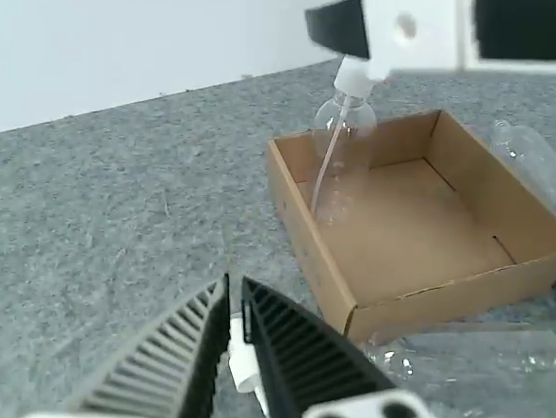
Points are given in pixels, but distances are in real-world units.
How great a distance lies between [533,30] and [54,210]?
0.341m

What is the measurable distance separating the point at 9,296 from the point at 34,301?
0.018m

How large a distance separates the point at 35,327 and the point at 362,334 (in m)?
0.203

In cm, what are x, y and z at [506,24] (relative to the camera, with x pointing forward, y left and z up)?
(12.1, -6.4, 5.2)

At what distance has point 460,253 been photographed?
1.013 feet

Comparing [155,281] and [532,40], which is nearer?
[532,40]

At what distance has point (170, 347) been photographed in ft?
0.305

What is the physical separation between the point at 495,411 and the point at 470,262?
4.07 inches

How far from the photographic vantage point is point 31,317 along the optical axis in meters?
0.272

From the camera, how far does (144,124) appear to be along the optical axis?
43.2 centimetres

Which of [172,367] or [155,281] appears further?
[155,281]

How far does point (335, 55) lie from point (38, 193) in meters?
0.372

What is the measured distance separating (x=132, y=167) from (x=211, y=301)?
0.301 m

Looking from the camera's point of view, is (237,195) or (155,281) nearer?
(155,281)

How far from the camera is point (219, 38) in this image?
18.08 inches

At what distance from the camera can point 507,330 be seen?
264 mm

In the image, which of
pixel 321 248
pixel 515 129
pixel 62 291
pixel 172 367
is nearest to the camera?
pixel 172 367

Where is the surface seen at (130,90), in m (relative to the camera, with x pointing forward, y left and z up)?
(0.453, 0.156, 0.126)

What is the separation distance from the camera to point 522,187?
289 mm

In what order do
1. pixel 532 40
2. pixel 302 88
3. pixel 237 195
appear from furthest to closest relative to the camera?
pixel 302 88
pixel 237 195
pixel 532 40

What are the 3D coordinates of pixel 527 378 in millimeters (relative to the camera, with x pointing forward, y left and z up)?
(243, -143, -97)

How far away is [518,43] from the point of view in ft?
0.395

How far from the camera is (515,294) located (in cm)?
27.0
